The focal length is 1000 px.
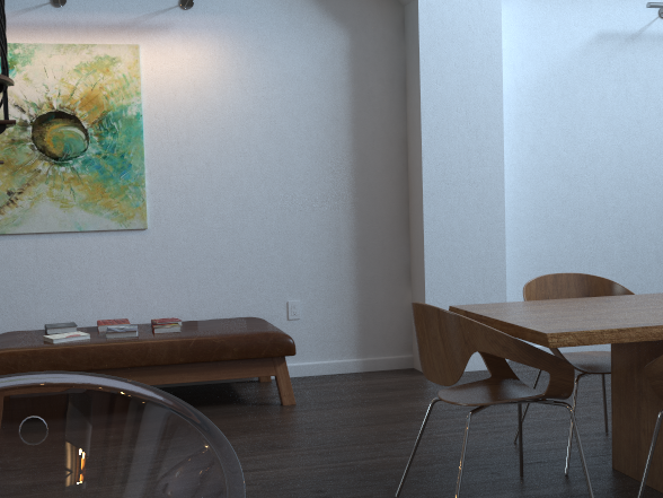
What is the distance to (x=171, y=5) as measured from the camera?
6.61m

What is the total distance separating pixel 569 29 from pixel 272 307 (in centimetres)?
297

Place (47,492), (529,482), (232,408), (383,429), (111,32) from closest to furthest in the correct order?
(47,492)
(529,482)
(383,429)
(232,408)
(111,32)

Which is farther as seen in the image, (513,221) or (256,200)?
(513,221)

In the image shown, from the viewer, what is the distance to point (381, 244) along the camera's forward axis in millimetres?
7034

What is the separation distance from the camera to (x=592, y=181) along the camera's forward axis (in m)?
7.41

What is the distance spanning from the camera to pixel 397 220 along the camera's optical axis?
7.05 metres

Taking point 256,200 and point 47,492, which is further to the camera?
point 256,200

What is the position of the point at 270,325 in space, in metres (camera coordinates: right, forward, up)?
(-0.39, 6.31, -0.48)

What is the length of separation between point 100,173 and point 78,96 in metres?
0.51

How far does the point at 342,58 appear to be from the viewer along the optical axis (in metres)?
6.90

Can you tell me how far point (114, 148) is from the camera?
655cm

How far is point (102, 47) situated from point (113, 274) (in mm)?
1468

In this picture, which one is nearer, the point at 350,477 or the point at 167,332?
the point at 350,477

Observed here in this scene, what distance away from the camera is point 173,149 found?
6.65 m

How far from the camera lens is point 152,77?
21.7ft

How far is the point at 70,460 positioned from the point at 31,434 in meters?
4.31

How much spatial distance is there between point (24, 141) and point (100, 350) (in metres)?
1.58

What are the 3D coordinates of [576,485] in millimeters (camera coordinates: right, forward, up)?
(1039, 4198, -998)

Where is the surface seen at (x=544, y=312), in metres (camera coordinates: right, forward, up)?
(0.87, 4.07, -0.26)

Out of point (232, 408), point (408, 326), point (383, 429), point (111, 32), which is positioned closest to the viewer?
point (383, 429)

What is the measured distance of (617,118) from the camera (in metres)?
7.43

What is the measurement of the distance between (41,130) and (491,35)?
10.0ft
